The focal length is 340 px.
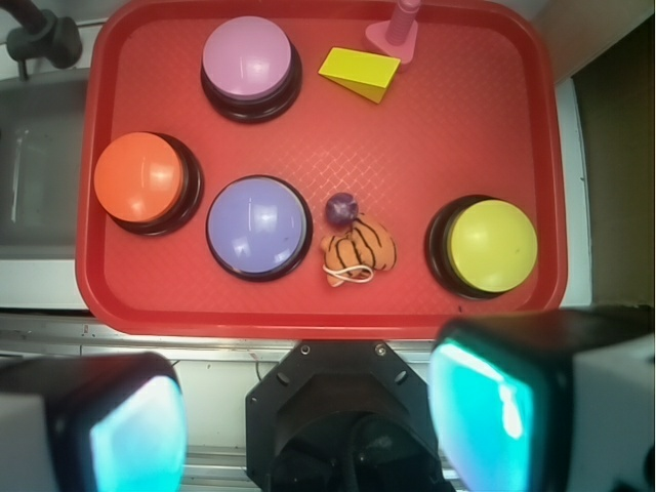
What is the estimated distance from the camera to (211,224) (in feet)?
0.813

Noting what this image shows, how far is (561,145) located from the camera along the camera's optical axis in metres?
0.278

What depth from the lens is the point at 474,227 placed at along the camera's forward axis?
0.250 m

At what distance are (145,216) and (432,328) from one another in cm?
23.9

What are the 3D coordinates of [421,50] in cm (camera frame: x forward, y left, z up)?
(29.3, -9.9, 17.9)

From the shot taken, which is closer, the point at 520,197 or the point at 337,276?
the point at 337,276

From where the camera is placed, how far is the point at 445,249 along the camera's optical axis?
0.854 feet

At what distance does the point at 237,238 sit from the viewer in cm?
24.3

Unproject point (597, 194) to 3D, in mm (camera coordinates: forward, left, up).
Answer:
(290, -262, 52)

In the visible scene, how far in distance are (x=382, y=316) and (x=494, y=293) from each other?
0.090 m

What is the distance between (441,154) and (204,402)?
290 mm

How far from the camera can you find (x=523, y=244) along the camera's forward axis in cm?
25.0

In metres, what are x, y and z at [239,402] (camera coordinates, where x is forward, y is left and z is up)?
(0.277, 0.060, -0.126)

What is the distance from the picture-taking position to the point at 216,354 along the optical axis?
27.8 centimetres

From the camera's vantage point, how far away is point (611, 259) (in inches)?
11.03

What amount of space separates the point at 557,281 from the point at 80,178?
0.406 m

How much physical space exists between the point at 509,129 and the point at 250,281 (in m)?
0.263

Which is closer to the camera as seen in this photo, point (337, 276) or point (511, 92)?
point (337, 276)

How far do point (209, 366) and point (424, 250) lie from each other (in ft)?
0.669

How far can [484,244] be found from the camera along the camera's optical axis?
0.816ft
